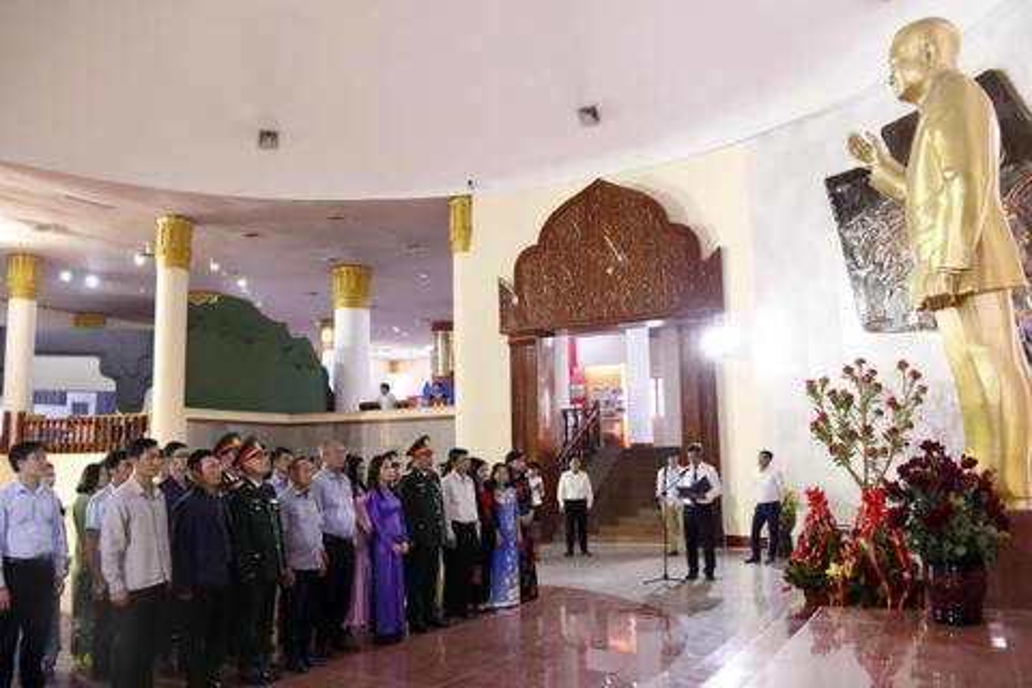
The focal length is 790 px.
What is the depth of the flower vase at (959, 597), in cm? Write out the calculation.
Opposite edges: (955, 562), (955, 625)
True span ≈ 28.1 cm
Apparent span = 625 - 562 = 63 px
Depth = focal length * true span / apparent span = 790 * 28.1 / 63 = 352.4 cm
